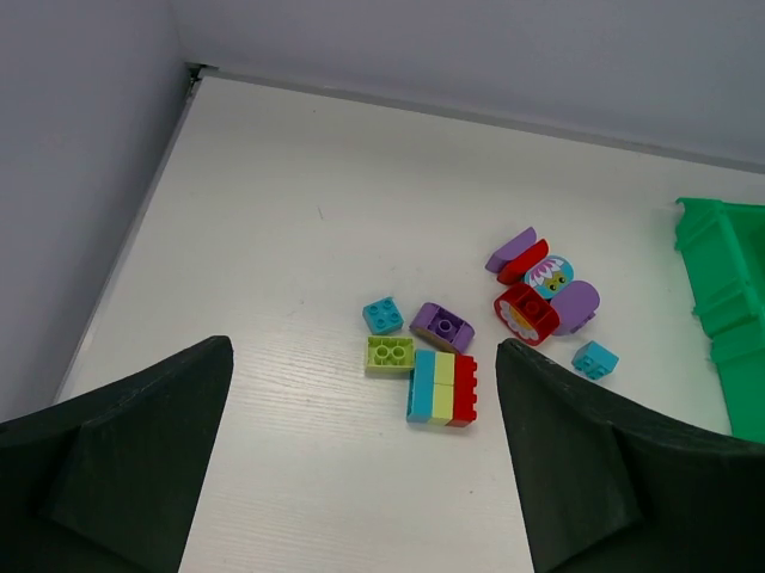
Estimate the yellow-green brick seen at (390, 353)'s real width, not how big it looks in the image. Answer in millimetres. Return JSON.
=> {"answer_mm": 47}
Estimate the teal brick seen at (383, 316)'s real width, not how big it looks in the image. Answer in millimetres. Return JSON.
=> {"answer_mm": 36}
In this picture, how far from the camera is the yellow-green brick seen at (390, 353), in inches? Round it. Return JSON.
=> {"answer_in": 18}
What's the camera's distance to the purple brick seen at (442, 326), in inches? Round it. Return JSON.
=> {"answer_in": 19}
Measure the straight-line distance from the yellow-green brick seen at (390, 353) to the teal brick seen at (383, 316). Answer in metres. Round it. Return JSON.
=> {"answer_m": 0.04}
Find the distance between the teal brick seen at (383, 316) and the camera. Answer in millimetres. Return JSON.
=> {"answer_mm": 475}
